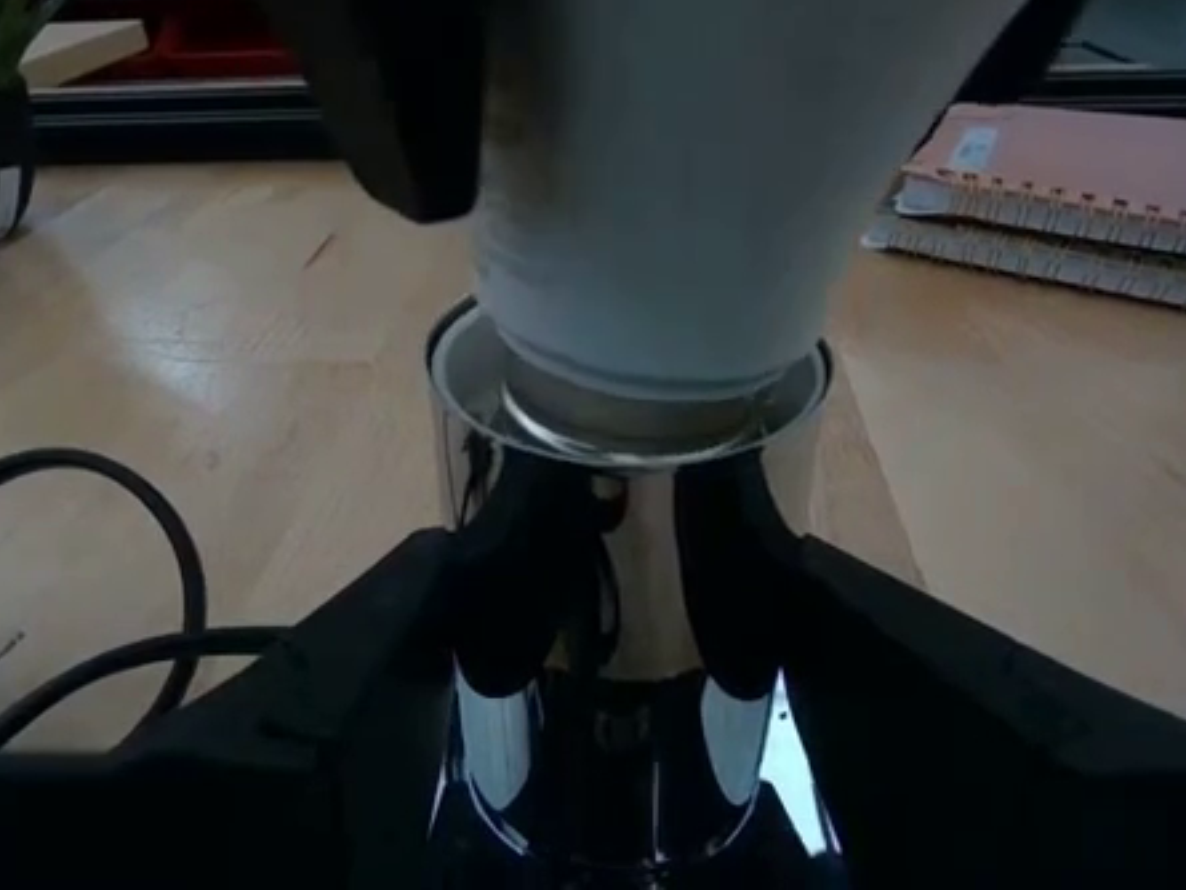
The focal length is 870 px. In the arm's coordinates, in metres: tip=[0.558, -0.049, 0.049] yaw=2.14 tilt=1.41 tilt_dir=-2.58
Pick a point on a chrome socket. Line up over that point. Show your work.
Chrome socket: pixel (624, 630)
Spot straight below the gripper: (607, 786)
Error right in the picture ≈ -0.001 m
Error up in the picture ≈ -0.020 m, after correcting for the viewing angle (in raw pixels, the point is above the landing spot)
Picture right, in the arm's axes = (cos(yaw), sin(yaw)) = (cos(2.14), sin(2.14)) = (-0.539, 0.842)
Picture up, in the arm's axes = (-sin(yaw), cos(yaw)) = (-0.842, -0.539)
Move = error right × picture right + error up × picture up = -0.001 × (-0.539, 0.842) + (-0.020) × (-0.842, -0.539) = (0.017, 0.010) m
Goal = tip + move = (0.558, -0.049) + (0.017, 0.010) = (0.575, -0.039) m
Length of the move = √(0.017² + 0.010²) = 0.01972 m
Lined up to begin with (within 0.02 m)? 0.01972 < 0.02, so yes
